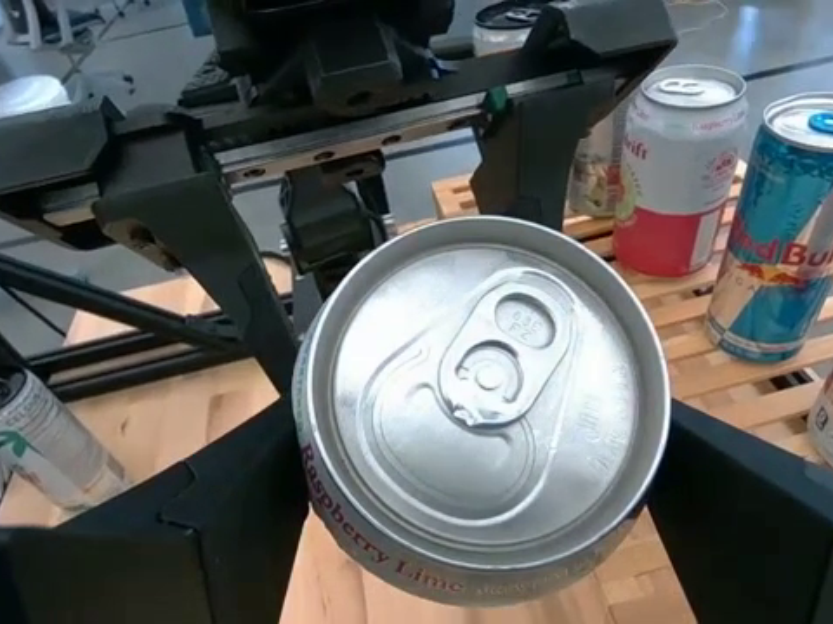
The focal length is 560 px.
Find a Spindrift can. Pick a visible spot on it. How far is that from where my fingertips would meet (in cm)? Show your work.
Where the fingertips would meet: at (481, 409), depth ≈ 10.9 cm
Spindrift can: at (479, 378), depth ≈ 8.8 cm
Ahead = object depth - fingertip depth = 8.8 - 10.9 = -2.1 cm
Right of the fingertips ≈ -0.2 cm
Down from the fingertips ≈ -0.8 cm
Total distance = √(ahead² + right² + down²) = √((-2.1)² + (-0.2)² + (-0.8)²) = 2.3 cm
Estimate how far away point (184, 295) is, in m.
0.726
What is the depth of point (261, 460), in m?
0.076
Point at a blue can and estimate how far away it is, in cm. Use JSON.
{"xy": [832, 132], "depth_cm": 23.4}
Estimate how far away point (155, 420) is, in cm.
57.9
